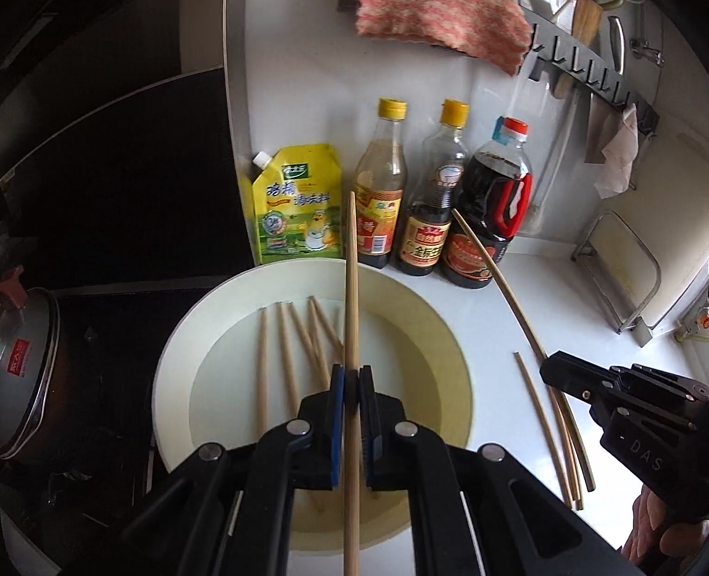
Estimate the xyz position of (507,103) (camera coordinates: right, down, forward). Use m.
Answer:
(0.223, -0.272, 0.302)

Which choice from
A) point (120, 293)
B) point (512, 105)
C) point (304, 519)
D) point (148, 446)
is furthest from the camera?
point (120, 293)

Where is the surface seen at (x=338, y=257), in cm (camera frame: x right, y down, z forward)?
(-2.5, -4.8, 43.4)

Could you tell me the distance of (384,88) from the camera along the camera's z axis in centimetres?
29.4

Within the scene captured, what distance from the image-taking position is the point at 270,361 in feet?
0.925

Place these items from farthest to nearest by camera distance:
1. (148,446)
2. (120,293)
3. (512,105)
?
(120,293) > (512,105) > (148,446)

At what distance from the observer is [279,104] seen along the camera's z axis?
0.973 feet

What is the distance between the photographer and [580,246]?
488mm

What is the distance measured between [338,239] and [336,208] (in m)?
0.050

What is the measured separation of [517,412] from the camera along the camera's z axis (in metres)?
0.280

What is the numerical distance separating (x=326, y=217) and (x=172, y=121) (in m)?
0.250

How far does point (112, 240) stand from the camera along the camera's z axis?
301 millimetres

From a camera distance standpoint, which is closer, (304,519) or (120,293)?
(304,519)

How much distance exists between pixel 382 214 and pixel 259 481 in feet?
1.089

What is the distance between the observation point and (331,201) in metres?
0.387

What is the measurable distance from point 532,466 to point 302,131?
0.506m

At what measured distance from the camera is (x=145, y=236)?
31.1 centimetres

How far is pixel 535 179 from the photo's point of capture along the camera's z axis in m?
0.397

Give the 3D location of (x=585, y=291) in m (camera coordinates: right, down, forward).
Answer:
(0.488, -0.001, 0.451)

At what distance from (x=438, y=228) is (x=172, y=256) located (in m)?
0.373

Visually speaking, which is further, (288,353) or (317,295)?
(317,295)

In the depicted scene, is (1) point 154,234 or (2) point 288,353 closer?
(2) point 288,353

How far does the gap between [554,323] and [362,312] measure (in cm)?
32.8
